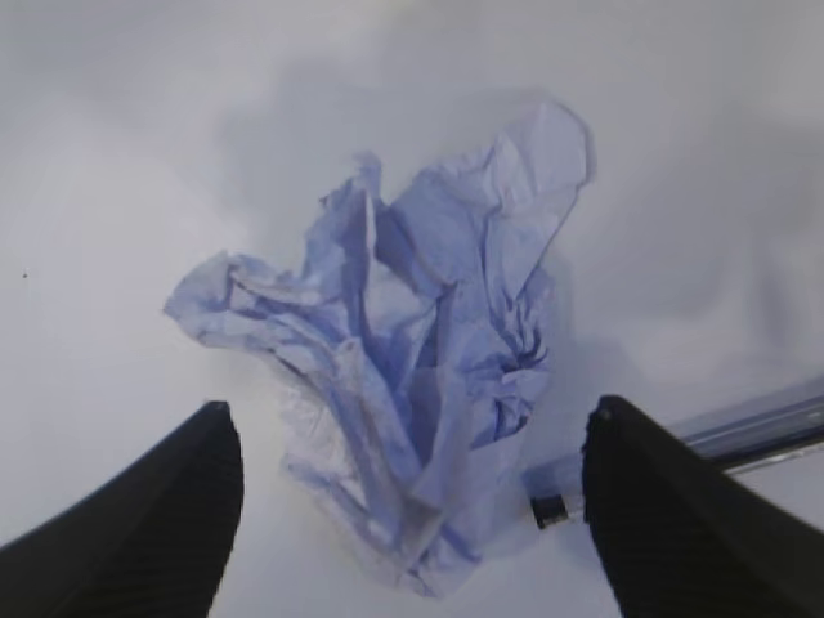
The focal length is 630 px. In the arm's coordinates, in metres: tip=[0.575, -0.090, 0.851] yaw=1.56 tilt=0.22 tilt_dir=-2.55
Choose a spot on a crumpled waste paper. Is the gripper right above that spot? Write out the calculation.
Crumpled waste paper: at (412, 374)
Spot straight below the gripper: (408, 417)
Offset right in the picture ≈ 0.000 m
Offset up in the picture ≈ 0.006 m
Picture right, in the arm's axes = (cos(yaw), sin(yaw)) = (cos(1.56), sin(1.56)) = (0.011, 1.000)
Picture up, in the arm's axes = (-sin(yaw), cos(yaw)) = (-1.000, 0.011)
Move = offset right × picture right + offset up × picture up = 0.000 × (0.011, 1.000) + 0.006 × (-1.000, 0.011) = (-0.006, 0.000) m
New position = tip + move = (0.575, -0.090) + (-0.006, 0.000) = (0.569, -0.090) m
Distance to move = √((-0.006)² + 0.000²) = 0.006 m
Lined up (within 0.02 m)? 0.006 < 0.02, so yes
